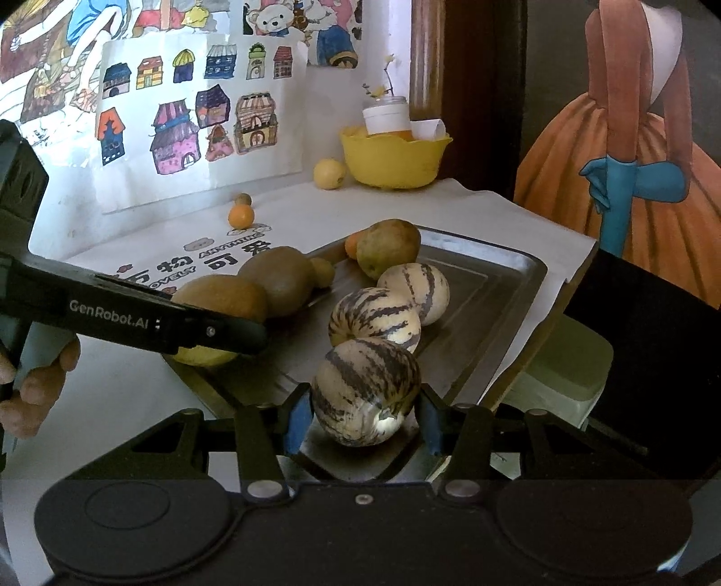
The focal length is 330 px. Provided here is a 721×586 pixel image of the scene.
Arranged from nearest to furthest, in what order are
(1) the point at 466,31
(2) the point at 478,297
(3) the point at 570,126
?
(2) the point at 478,297, (1) the point at 466,31, (3) the point at 570,126

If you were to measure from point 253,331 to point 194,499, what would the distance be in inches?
4.49

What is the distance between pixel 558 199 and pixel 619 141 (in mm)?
217

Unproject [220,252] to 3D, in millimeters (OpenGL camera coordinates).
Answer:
(-163, 66, -357)

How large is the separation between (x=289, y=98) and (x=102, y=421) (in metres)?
0.555

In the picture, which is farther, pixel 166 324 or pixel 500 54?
pixel 500 54

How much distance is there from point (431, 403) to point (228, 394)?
0.129 meters

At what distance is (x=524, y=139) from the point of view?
65.9cm

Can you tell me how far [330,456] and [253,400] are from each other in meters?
0.061

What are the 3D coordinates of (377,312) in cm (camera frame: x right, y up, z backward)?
(0.7, -0.1, -17.6)

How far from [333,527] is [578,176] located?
809 mm

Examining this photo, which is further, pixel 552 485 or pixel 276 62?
pixel 276 62

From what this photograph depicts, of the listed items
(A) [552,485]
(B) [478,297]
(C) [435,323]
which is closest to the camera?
(A) [552,485]

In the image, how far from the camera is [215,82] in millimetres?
390

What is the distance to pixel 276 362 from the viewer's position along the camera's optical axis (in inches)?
8.45

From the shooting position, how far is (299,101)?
1.676ft

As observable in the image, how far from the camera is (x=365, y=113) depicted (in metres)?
0.517

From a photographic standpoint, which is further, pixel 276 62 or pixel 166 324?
pixel 276 62

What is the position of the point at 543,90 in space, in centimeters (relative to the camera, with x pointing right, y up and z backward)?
(40.6, 49.6, -56.1)

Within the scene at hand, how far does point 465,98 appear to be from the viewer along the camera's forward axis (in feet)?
2.002

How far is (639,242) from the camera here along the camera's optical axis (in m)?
0.545

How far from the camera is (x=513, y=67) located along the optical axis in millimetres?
581

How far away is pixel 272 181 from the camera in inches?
21.72
